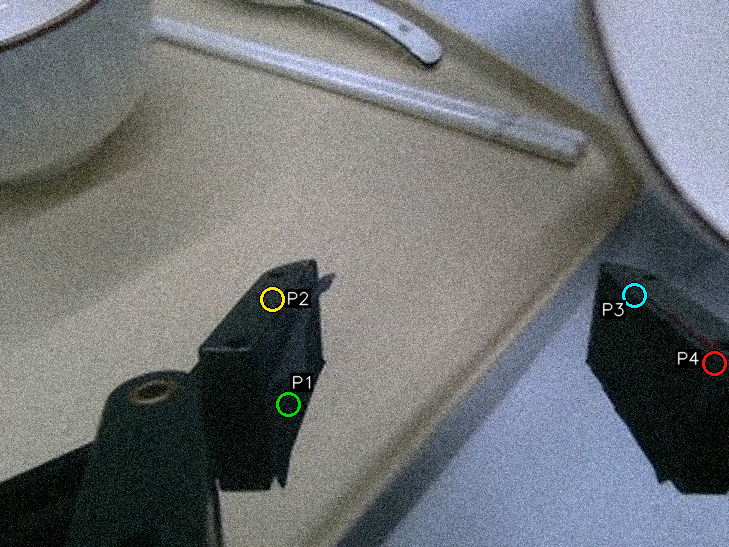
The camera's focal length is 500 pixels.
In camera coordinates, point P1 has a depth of 7.9 centimetres.
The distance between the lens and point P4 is 6.4 centimetres.
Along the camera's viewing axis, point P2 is 8.3 centimetres out.
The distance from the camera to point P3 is 8.2 centimetres.
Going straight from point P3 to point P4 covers 2.0 centimetres.
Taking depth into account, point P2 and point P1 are 1.7 centimetres apart.
